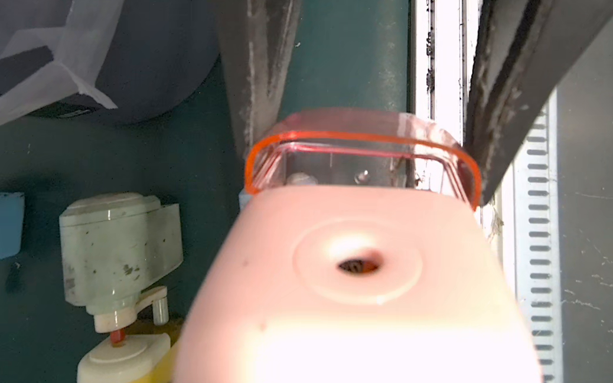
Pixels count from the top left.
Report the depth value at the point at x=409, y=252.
6 centimetres
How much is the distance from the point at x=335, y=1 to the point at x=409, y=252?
33 centimetres
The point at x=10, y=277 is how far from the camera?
39 centimetres
